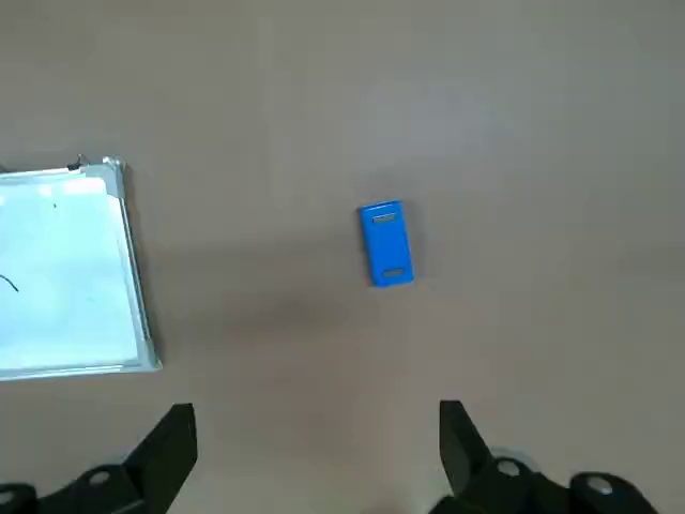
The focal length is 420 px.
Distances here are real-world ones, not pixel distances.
how far is it the spot at [91, 104] to the spot at [88, 108] -> The distance is about 7 mm.
What depth does the camera see the spot at [219, 77] at? -> Close to 531 mm.
Range to the spot at [88, 108]? -> 542 mm or so.
If I'm looking through this camera, how far away is the spot at [16, 339]? -> I'd say 600 mm.
